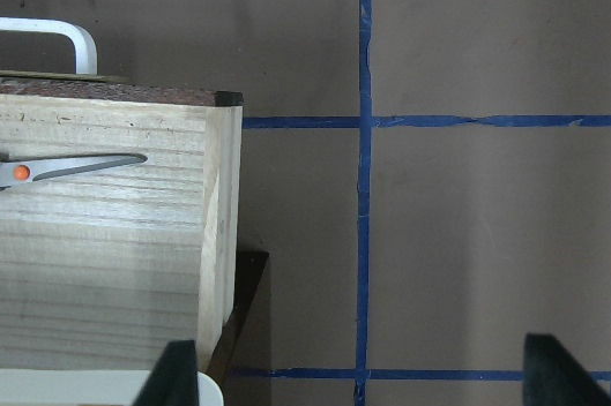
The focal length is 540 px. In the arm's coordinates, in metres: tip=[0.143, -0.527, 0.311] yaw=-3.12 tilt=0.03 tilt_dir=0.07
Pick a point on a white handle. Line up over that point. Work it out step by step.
White handle: at (81, 39)
Where the gripper would land: (343, 180)
Gap right in the image ≈ -0.153 m
Gap up in the image ≈ 0.111 m
Image right, in the arm's axes = (cos(yaw), sin(yaw)) = (cos(-3.12), sin(-3.12)) = (-1.000, -0.022)
Image up, in the arm's axes = (-sin(yaw), cos(yaw)) = (0.022, -1.000)
Move = gap right × image right + gap up × image up = -0.153 × (-1.000, -0.022) + 0.111 × (0.022, -1.000) = (0.155, -0.108) m
New position = tip + move = (0.143, -0.527) + (0.155, -0.108) = (0.298, -0.635) m
Distance to move = √(0.155² + (-0.108)²) = 0.189 m
Lined up to begin with (within 0.02 m)? 0.189 ≥ 0.02, so no
